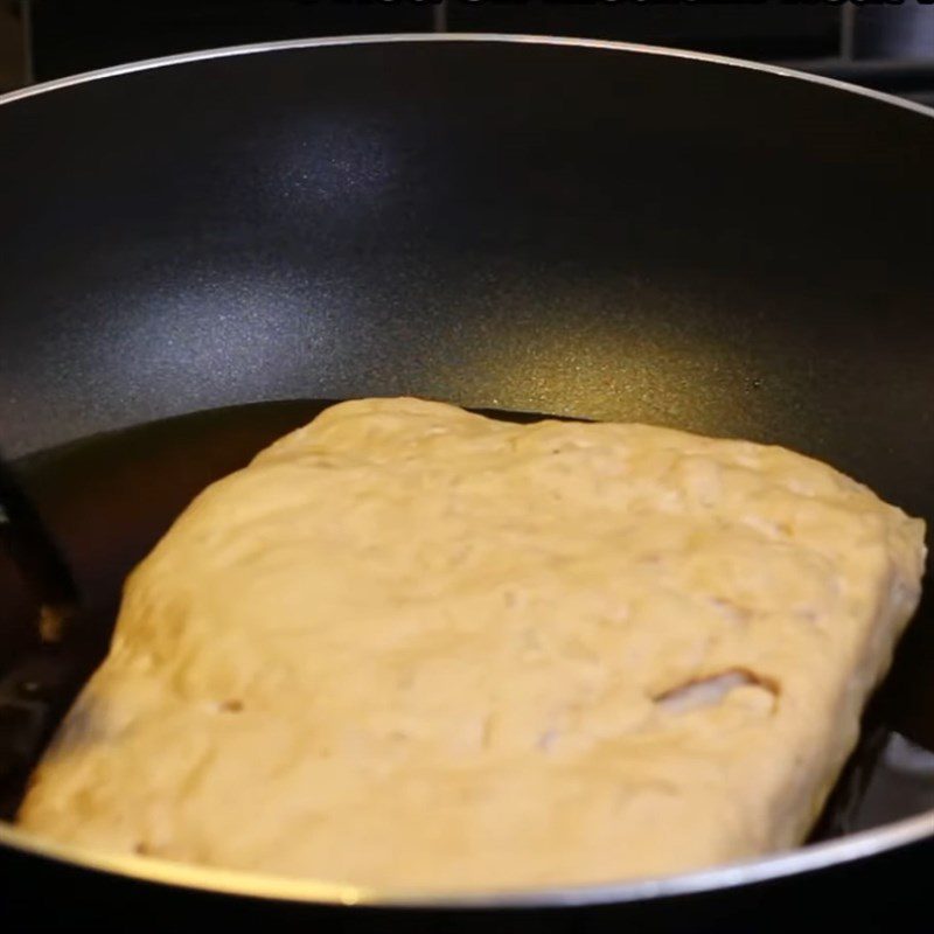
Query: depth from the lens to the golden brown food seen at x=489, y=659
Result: About 42.5cm.
